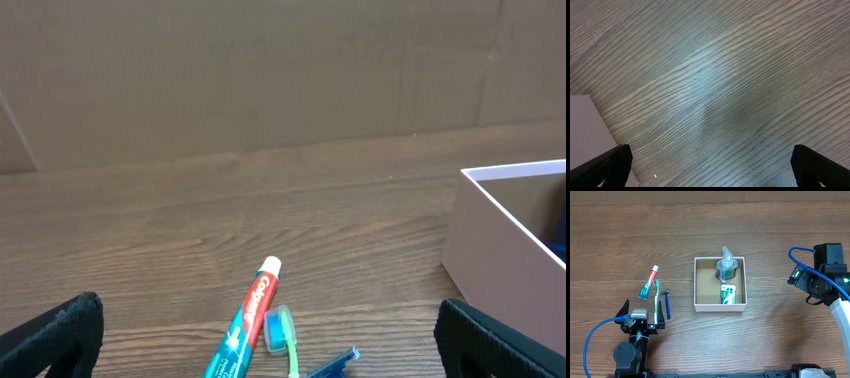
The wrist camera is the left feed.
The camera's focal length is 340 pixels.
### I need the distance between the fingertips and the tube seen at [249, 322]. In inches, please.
7.6

